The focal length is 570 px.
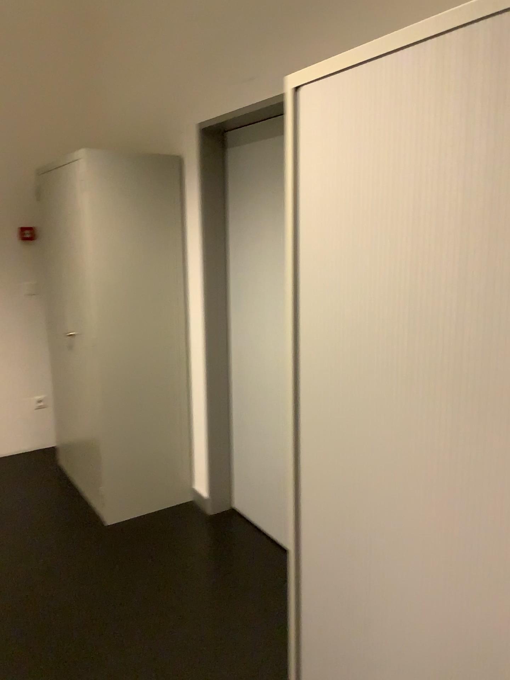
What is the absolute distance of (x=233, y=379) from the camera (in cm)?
295

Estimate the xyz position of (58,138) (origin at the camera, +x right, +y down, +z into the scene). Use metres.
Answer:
(-1.32, -1.31, 3.83)

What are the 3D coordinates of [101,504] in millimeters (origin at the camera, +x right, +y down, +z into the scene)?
(-811, 913, 3000)

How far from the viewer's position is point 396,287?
4.00 feet

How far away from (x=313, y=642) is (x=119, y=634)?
0.87 meters

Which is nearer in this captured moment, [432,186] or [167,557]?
[432,186]

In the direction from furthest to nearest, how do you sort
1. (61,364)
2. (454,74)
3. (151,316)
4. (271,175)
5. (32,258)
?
(32,258) > (61,364) > (151,316) > (271,175) > (454,74)

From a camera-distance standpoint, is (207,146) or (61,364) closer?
(207,146)

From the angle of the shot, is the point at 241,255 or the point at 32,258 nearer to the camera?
the point at 241,255

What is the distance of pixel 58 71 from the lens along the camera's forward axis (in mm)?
3764

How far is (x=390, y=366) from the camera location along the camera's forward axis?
126 cm

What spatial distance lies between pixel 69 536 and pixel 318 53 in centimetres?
244

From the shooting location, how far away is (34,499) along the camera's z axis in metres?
3.21

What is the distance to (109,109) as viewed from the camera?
375cm

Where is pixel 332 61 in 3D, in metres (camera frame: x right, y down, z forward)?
(0.18, -0.62, 1.29)

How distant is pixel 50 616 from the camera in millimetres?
2230

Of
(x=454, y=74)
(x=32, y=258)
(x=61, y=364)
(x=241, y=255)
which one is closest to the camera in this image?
(x=454, y=74)

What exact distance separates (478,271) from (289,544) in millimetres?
1053

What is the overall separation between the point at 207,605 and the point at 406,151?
1.94 metres

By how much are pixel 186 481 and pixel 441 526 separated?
2.21 meters

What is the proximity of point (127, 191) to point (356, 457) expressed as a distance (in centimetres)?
193

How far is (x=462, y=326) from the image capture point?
3.55 feet

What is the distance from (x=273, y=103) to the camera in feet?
7.30
